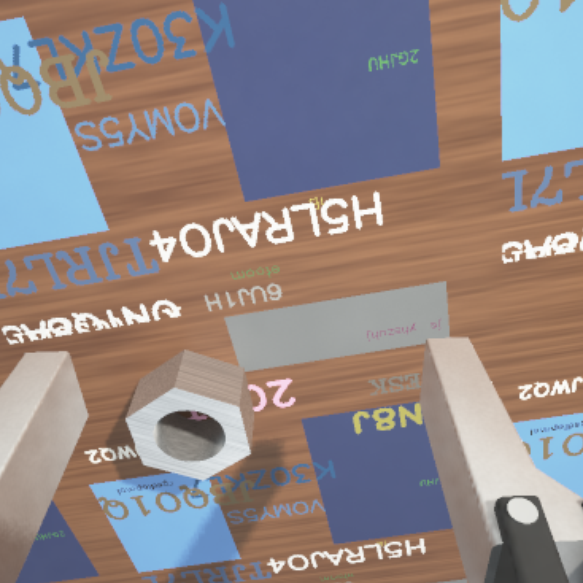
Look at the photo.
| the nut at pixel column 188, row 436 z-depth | 21.5 centimeters |
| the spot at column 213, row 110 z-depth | 16.0 centimeters |
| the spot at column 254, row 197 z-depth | 17.4 centimeters |
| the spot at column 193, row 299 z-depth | 19.3 centimeters |
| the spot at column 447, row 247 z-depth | 18.2 centimeters |
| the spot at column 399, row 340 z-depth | 20.2 centimeters |
